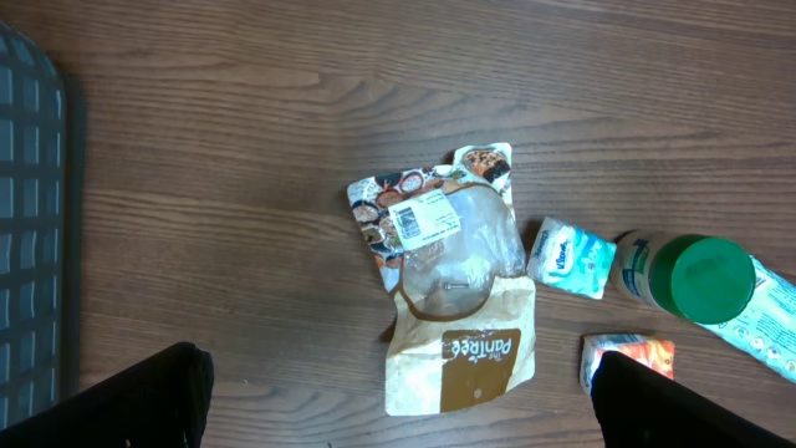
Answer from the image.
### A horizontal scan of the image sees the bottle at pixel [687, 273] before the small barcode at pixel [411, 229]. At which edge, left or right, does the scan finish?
left

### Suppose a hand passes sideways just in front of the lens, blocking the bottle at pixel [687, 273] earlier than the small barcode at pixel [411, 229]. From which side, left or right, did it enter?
right

